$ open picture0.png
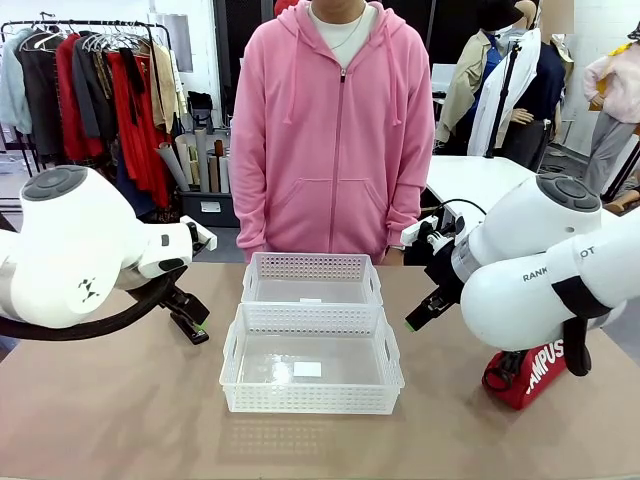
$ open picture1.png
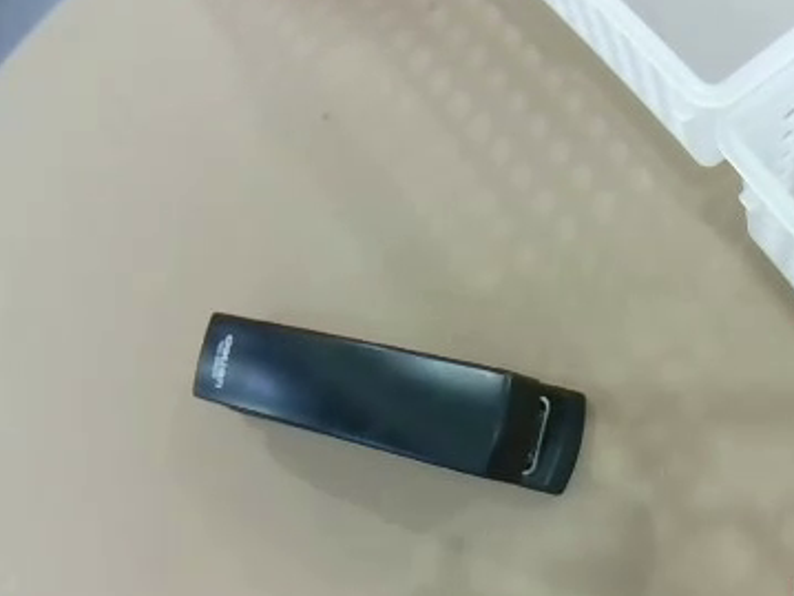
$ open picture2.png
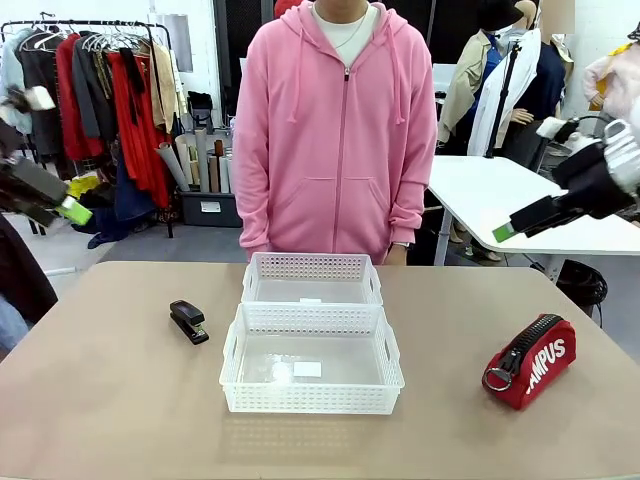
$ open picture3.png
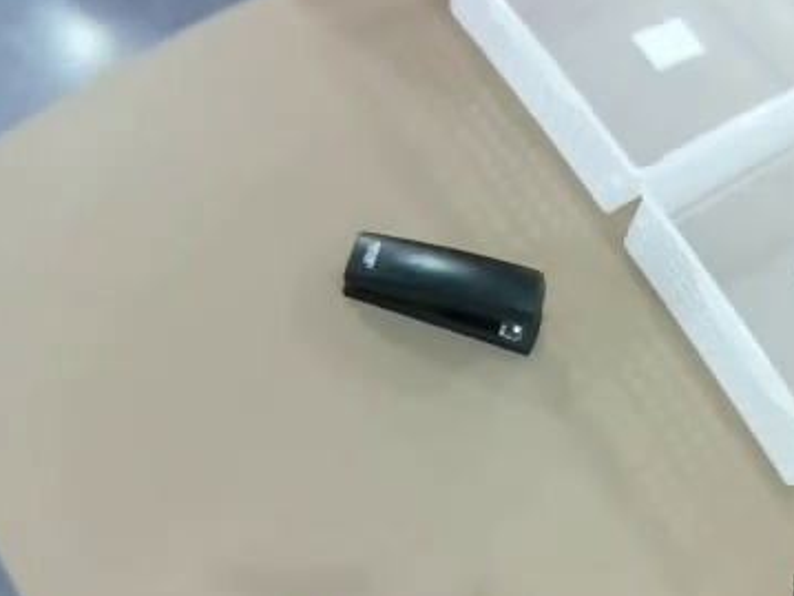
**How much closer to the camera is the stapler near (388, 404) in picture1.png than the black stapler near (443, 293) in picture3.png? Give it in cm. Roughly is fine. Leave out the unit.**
23

